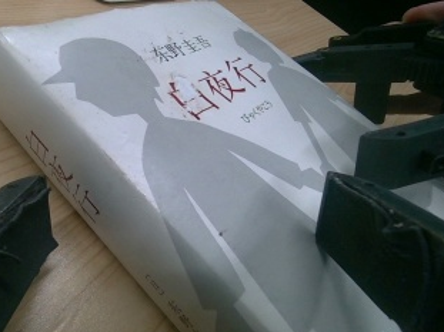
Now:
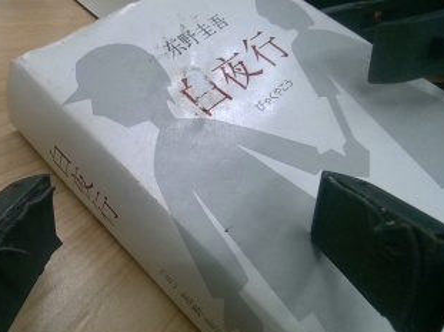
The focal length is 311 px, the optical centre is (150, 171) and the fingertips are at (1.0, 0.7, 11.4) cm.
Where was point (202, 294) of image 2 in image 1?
[191, 304]
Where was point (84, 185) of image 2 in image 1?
[63, 177]
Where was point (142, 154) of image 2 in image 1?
[129, 146]
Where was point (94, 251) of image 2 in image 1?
[74, 250]
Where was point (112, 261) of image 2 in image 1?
[92, 261]
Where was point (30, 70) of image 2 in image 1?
[7, 44]
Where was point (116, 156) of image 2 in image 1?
[100, 144]
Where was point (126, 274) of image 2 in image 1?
[108, 276]
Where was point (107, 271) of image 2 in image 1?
[87, 272]
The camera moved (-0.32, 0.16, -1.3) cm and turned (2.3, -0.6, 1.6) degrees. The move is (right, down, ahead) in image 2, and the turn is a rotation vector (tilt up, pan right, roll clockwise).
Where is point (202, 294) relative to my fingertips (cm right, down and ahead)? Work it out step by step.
Same point in image 1: (191, 304)
Lens distortion: small
Without the rotation = (191, 304) rotated by (-2.3, 0.6, -1.6) degrees = (199, 318)
Parallax in y = 318 - 294 = 24 px
Pixels from centre = 318 - 171 = 147 px
Depth = (focal length * move down - pixels from centre * move ahead) / parallax = (311 * 0.16 - 147 * (-1.3)) / 24 = (49.76 - (-191.1)) / 24 = 240.86 / 24 = 10.0 cm
Right of the camera = (x - centre x) * depth / focal length = (202 - 150) * 10.0 / 311 = 1.7 cm
Down from the camera = (y - centre y) * depth / focal length = (294 - 171) * 10.0 / 311 = 4.0 cm
From the fingertips = (right, down, depth) - fingertips = (1.7, 4.0, 10.0) - (1.0, 0.7, 11.4) = (0.7, 3.3, -1.4) cm
Would closing now pinch that exact spot? no
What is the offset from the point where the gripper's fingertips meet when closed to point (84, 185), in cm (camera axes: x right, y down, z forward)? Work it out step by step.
Same point in image 1: (63, 177)
Lens distortion: small, but the shift is too small to rely on once the turn is undone
Estimated depth ~ 11.8 cm
Right of the camera = (x - centre x) * depth / focal length = (84 - 150) * 11.8 / 311 = -2.5 cm
Down from the camera = (y - centre y) * depth / focal length = (185 - 171) * 11.8 / 311 = 0.5 cm
From the fingertips = (right, down, depth) - fingertips = (-2.5, 0.5, 11.8) - (1.0, 0.7, 11.4) = (-3.5, -0.2, 0.4) cm
Would closing now pinch that exact spot? maybe
